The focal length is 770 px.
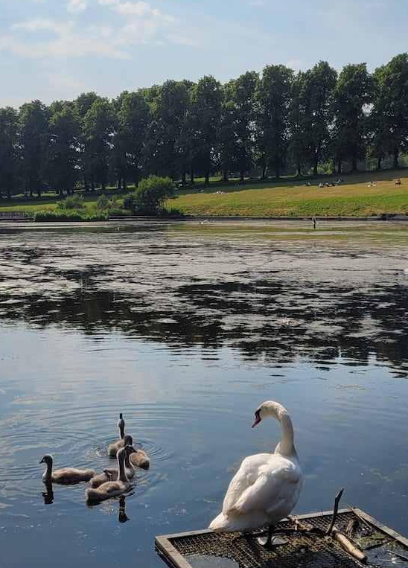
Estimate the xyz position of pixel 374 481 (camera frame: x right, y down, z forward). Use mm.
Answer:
(2184, 2533, 9751)

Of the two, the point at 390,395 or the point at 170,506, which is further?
the point at 390,395

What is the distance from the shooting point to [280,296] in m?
26.6

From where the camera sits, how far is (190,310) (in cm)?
2358

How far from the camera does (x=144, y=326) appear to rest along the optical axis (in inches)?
836

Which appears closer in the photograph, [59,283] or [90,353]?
[90,353]

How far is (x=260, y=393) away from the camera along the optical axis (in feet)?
45.3

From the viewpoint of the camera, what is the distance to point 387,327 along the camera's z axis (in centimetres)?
2056

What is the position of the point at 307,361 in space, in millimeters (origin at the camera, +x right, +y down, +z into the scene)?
(2264, 1688, 16650)

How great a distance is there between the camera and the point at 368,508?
8956 mm

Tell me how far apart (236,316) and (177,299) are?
4.15 metres

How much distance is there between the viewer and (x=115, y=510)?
363 inches

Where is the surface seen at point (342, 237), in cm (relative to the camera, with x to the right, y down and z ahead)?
(1057, -357, 5833)

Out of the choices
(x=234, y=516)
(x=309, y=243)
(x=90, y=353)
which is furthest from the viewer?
(x=309, y=243)

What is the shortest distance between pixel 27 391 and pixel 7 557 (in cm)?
668

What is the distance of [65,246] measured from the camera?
54.7 m

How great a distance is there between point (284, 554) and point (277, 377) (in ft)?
23.8

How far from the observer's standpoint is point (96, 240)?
6065cm

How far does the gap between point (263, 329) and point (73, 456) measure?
402 inches

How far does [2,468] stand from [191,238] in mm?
50466

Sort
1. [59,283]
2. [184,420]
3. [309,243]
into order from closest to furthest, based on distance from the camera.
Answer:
1. [184,420]
2. [59,283]
3. [309,243]

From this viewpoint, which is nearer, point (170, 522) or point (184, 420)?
point (170, 522)

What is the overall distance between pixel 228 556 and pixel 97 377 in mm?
7897
